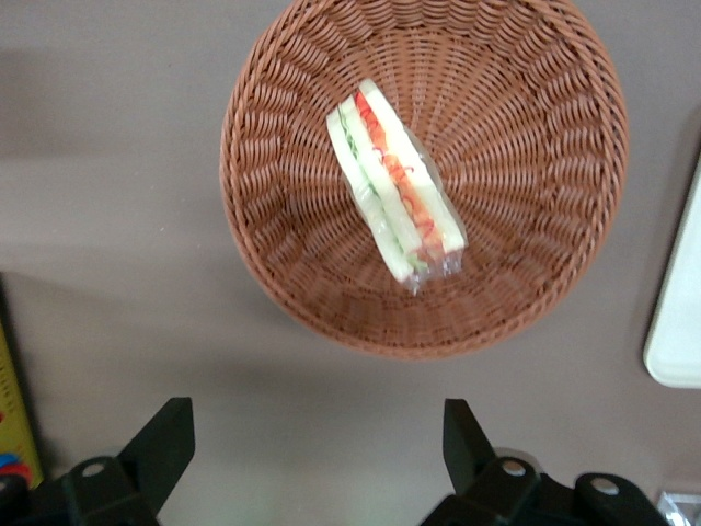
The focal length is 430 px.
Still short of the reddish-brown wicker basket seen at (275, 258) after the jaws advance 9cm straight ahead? Yes.
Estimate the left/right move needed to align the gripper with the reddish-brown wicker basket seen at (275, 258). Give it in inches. Left by 2.0in.
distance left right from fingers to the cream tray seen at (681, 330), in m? Right by 0.320m.
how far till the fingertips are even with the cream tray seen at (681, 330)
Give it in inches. 8.9in.
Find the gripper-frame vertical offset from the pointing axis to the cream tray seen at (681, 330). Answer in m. Down by 0.043m.
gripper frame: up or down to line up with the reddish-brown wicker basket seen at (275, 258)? Up.
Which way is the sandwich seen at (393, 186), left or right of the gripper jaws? Right.
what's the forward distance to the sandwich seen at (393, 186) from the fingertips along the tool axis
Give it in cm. 11.9cm.
